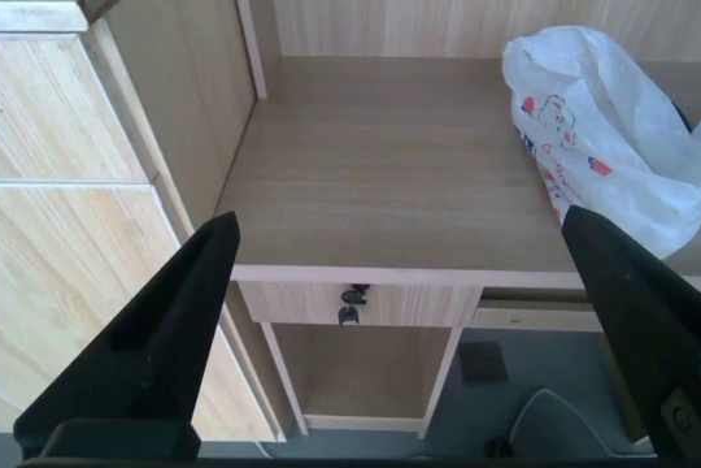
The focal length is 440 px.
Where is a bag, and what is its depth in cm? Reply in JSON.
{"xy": [626, 167], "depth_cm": 39.6}
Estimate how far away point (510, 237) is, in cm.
47.3
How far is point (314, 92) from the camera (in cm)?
64.4
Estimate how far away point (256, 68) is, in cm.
60.1
